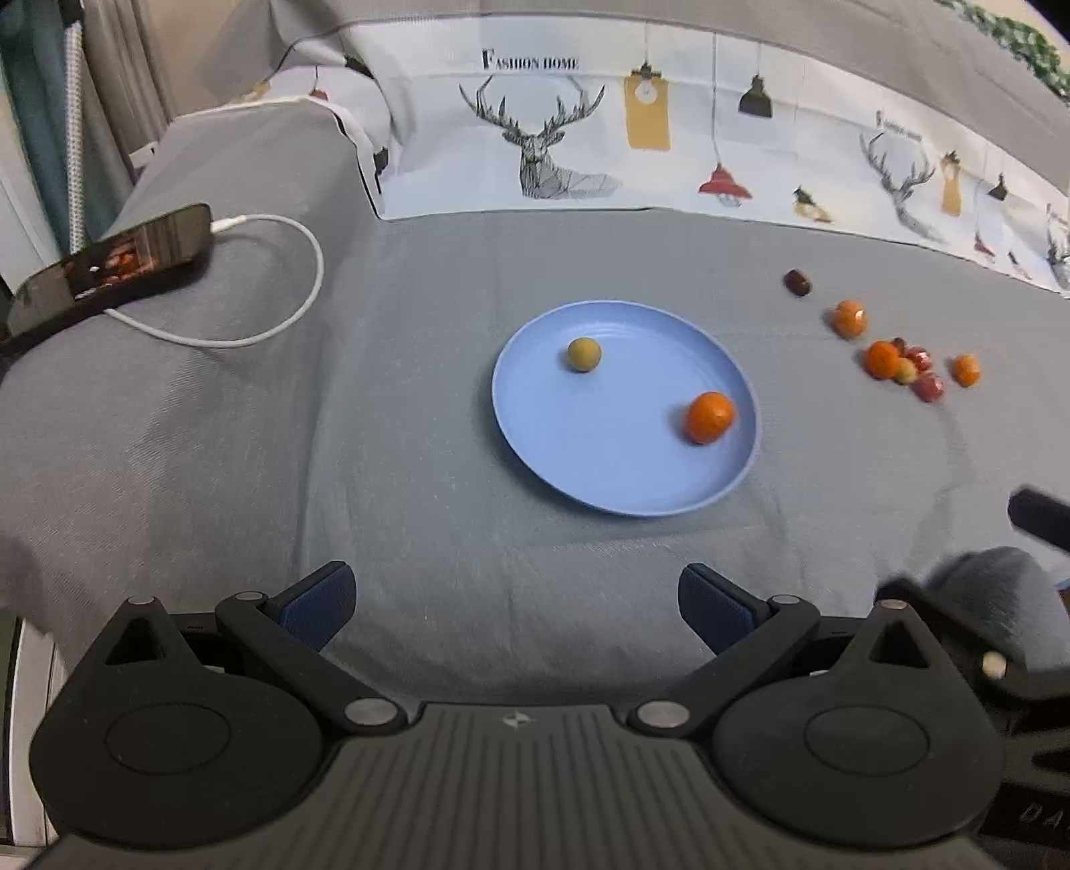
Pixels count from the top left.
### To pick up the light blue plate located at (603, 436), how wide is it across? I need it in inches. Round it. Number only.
8

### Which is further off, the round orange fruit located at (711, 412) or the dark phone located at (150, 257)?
round orange fruit

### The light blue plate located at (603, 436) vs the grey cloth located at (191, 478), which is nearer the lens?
grey cloth

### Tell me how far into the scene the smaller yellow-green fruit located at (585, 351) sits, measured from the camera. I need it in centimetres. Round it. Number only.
37

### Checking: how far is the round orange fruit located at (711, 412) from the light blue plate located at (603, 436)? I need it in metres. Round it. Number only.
0.08

